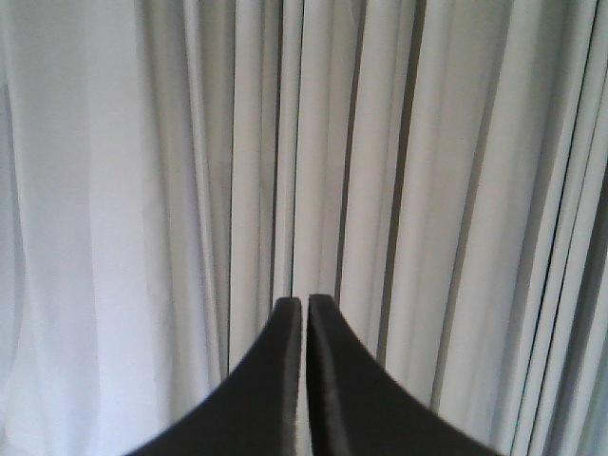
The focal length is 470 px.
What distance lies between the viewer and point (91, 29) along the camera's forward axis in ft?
2.761

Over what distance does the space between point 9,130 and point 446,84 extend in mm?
844

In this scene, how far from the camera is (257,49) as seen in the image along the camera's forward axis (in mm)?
881

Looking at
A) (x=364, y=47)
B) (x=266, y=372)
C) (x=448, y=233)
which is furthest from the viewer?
(x=448, y=233)

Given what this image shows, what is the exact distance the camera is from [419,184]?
3.047ft

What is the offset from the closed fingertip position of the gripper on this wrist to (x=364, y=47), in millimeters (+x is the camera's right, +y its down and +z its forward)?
(105, -329, 732)

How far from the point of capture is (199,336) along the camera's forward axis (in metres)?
1.047

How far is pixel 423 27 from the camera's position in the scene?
2.843 feet

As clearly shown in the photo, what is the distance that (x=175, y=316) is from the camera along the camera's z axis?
98.4cm

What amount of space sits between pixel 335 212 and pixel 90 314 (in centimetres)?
53.9

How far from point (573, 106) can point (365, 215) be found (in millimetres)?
420

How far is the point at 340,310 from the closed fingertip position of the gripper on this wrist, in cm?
93.1

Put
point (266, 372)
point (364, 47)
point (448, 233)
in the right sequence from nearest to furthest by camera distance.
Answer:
point (266, 372)
point (364, 47)
point (448, 233)

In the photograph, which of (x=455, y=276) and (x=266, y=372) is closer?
(x=266, y=372)

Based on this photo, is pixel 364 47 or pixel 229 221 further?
pixel 229 221

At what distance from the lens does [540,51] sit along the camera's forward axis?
84.9 cm

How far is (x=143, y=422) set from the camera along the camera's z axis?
38.28 inches

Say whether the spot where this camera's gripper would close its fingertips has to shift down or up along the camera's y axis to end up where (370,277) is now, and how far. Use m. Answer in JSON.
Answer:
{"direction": "down", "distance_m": 0.110}

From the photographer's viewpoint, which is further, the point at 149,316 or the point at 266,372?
the point at 149,316

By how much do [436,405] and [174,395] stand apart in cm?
58.9

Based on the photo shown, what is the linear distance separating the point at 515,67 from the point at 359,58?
27.5cm

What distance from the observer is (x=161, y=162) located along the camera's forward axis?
90.4cm

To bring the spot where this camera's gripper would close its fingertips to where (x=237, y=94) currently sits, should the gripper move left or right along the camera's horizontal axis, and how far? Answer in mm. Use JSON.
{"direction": "left", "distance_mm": 129}

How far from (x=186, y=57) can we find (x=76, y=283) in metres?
0.488

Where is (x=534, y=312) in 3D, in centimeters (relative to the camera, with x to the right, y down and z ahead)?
(47.5, 20.6, 99.1)

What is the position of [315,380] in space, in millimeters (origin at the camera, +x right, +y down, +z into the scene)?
(2, 33, 93)

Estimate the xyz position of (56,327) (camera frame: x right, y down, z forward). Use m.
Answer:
(-0.485, 0.222, 0.923)
